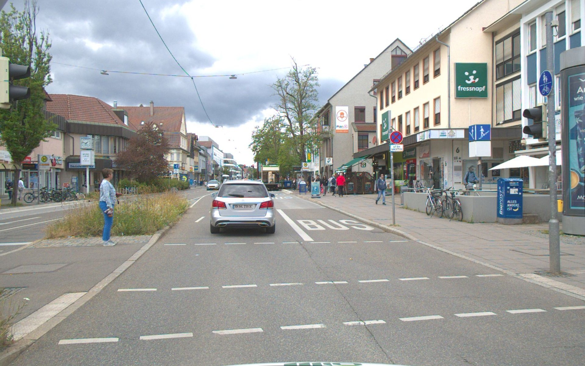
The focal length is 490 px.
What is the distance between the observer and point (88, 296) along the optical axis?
20.6 ft

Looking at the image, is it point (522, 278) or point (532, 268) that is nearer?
point (522, 278)

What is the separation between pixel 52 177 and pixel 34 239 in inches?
1779

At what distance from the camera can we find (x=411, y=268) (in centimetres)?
864

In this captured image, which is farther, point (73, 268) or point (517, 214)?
point (517, 214)

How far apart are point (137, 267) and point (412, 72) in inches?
1282

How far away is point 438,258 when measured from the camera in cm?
986

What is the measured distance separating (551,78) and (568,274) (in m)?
3.11

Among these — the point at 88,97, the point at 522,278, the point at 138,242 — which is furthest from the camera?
the point at 88,97

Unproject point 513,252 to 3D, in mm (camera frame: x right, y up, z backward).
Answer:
(4547, -1454, -10329)

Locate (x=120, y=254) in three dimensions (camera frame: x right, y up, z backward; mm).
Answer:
(-3430, -1376, -9559)

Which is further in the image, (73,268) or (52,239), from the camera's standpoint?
(52,239)

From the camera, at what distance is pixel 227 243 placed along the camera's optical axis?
11.6 m

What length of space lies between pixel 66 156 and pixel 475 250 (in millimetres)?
57538

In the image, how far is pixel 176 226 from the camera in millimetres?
15866

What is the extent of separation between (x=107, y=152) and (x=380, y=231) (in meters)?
55.5

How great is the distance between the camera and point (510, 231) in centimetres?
1416

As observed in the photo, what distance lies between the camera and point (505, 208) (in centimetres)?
1606

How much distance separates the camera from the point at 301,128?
189 feet

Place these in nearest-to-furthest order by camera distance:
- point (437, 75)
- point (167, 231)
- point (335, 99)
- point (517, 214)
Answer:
point (167, 231) < point (517, 214) < point (437, 75) < point (335, 99)

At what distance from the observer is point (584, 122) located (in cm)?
1303

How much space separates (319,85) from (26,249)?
48.5 m

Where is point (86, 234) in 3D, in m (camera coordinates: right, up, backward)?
(-5.22, -1.28, -12.21)
